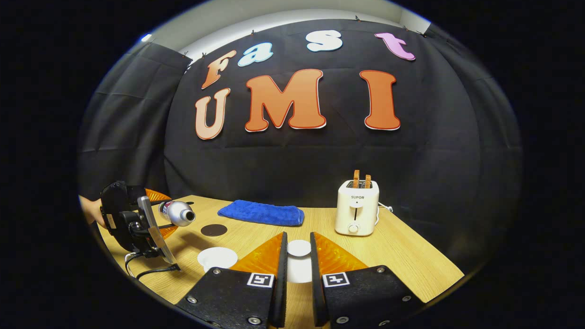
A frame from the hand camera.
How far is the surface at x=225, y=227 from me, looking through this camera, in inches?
Approximately 17.4 in.
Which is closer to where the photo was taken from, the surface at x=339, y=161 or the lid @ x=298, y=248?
The lid @ x=298, y=248.
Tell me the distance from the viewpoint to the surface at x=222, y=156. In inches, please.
Approximately 27.3 in.
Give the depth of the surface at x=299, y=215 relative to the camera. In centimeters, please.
Approximately 52.0 cm.
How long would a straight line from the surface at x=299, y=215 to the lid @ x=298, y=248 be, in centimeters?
Approximately 42.6 cm.
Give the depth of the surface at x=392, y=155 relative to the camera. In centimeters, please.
Approximately 46.2 cm.
